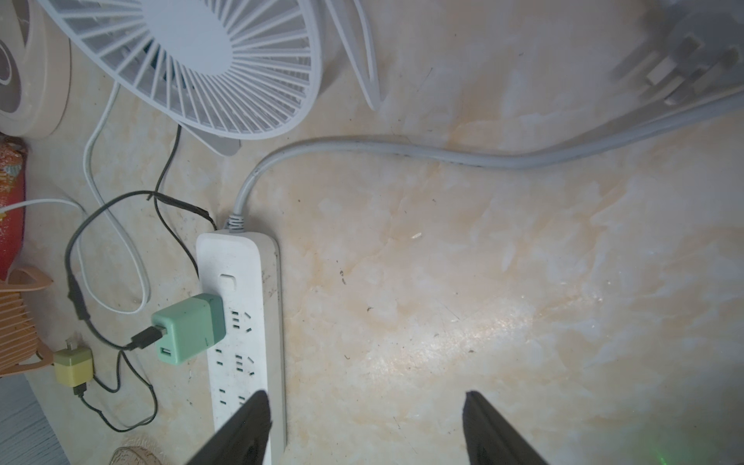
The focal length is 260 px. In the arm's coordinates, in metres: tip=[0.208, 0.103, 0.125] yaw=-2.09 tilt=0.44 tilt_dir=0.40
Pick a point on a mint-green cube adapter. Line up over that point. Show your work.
Mint-green cube adapter: pixel (192, 322)
Where the gripper would land: (422, 284)
Error right in the picture: about -0.172 m
Error up in the picture: about -0.033 m
Picture right, in the arm's axes = (cos(yaw), sin(yaw)) = (cos(-2.09), sin(-2.09)) = (-0.496, -0.868)
Picture up, in the arm's axes = (-sin(yaw), cos(yaw)) = (0.868, -0.496)
Move = error right * picture right + error up * picture up = -0.172 * (-0.496, -0.868) + (-0.033) * (0.868, -0.496) = (0.057, 0.166) m
Target = tip + move = (0.208, 0.103) + (0.057, 0.166) = (0.265, 0.269) m
Distance to move = sqrt(0.057^2 + 0.166^2) = 0.176 m
Lined up before moving (within 0.02 m)? 0.176 >= 0.02, so no
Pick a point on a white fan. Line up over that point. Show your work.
White fan: pixel (223, 62)
Where the gripper would land: (422, 284)
Error right in the picture: about -0.093 m
Error up in the picture: about 0.125 m
Picture right, in the arm's axes = (cos(yaw), sin(yaw)) = (cos(-2.09), sin(-2.09)) = (-0.496, -0.868)
Picture up, in the arm's axes = (-sin(yaw), cos(yaw)) = (0.868, -0.496)
Move = error right * picture right + error up * picture up = -0.093 * (-0.496, -0.868) + 0.125 * (0.868, -0.496) = (0.155, 0.019) m
Target = tip + move = (0.208, 0.103) + (0.155, 0.019) = (0.363, 0.122) m
Distance to move = sqrt(0.155^2 + 0.019^2) = 0.156 m
Lined up before moving (within 0.02 m)? 0.156 >= 0.02, so no
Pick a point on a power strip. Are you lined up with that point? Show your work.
Power strip: pixel (236, 259)
Where the gripper would land: (422, 284)
Error right in the picture: about -0.149 m
Error up in the picture: about 0.011 m
Picture right, in the arm's axes = (cos(yaw), sin(yaw)) = (cos(-2.09), sin(-2.09)) = (-0.496, -0.868)
Picture up, in the arm's axes = (-sin(yaw), cos(yaw)) = (0.868, -0.496)
Move = error right * picture right + error up * picture up = -0.149 * (-0.496, -0.868) + 0.011 * (0.868, -0.496) = (0.083, 0.124) m
Target = tip + move = (0.208, 0.103) + (0.083, 0.124) = (0.291, 0.227) m
Distance to move = sqrt(0.083^2 + 0.124^2) = 0.149 m
Lined up (within 0.02 m)? 0.149 >= 0.02, so no
